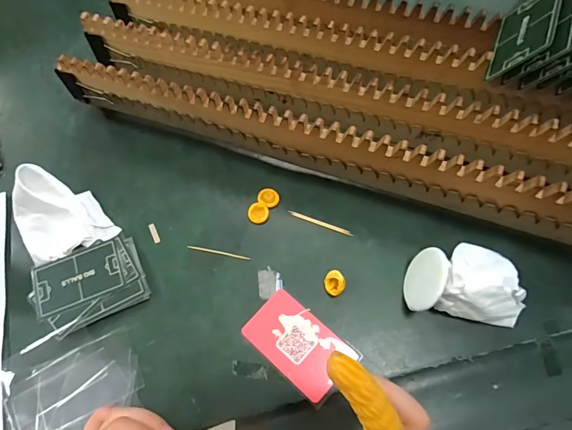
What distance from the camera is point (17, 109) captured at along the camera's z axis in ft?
1.44

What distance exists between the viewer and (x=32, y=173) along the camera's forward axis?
34.8cm

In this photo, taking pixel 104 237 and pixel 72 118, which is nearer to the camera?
pixel 104 237

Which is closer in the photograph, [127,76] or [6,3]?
[127,76]

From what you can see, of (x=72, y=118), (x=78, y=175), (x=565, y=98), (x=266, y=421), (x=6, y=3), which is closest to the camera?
(x=266, y=421)

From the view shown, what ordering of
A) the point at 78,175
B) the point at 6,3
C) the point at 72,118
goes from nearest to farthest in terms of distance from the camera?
the point at 78,175 → the point at 72,118 → the point at 6,3

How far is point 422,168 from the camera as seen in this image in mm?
320

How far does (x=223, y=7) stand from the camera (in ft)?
1.30

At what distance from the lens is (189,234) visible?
36.2 cm

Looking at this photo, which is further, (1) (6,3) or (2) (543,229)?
(1) (6,3)

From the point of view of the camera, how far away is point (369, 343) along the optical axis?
1.052 feet

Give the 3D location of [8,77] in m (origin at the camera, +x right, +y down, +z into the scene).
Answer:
(-0.356, -0.175, 0.464)

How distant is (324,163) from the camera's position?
1.160 ft

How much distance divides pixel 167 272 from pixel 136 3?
30.3cm

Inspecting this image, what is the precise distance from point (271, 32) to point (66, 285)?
31.7cm

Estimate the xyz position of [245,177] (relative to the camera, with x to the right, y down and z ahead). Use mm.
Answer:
(-43, -37, 389)

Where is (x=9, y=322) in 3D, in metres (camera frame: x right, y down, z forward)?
(-0.258, 0.100, 0.322)

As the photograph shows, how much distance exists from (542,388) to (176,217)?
0.35 m

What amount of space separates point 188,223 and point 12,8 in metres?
0.45

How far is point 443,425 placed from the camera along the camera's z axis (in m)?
0.30

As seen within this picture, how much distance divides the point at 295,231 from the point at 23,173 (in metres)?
0.27

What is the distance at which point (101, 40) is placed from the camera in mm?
407

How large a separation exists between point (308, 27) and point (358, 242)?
0.700 ft
